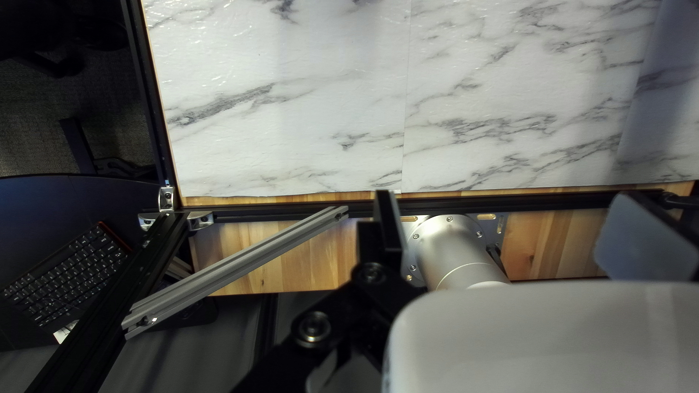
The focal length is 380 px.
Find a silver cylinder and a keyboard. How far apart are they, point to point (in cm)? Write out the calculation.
Silver cylinder: pixel (454, 251), depth ≈ 48.5 cm
Keyboard: pixel (70, 266), depth ≈ 76.0 cm
Gap in the image plane ≈ 68.2 cm
Depth gap = 76.0 − 48.5 = 27.5 cm
Total distance = √(gap in the image plane² + depth gap²) = √(68.2² + 27.5²) = 73.5 cm
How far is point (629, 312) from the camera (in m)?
0.071
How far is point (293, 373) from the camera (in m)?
0.085
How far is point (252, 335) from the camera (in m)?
0.992
